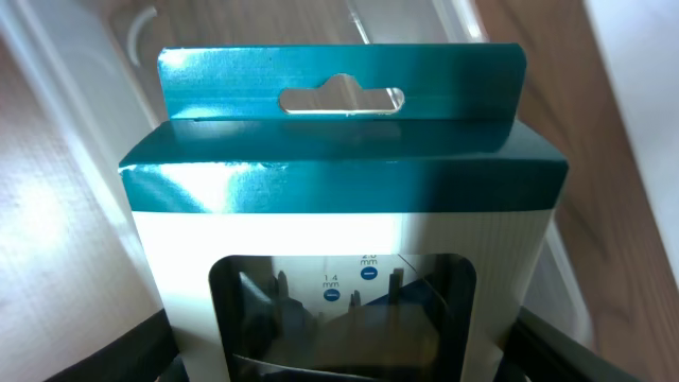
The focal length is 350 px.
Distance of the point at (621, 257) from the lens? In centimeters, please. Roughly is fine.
Roughly 34 centimeters.
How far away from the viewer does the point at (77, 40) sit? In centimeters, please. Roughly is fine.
Maybe 23 centimeters.
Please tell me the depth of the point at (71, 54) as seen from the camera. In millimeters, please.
It's about 226 millimeters away.
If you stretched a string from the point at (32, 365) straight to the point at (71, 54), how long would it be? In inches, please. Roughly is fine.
Best guess: 8 inches.
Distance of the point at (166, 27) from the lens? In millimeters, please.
That's 239 millimeters.
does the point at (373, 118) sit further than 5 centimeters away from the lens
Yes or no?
yes
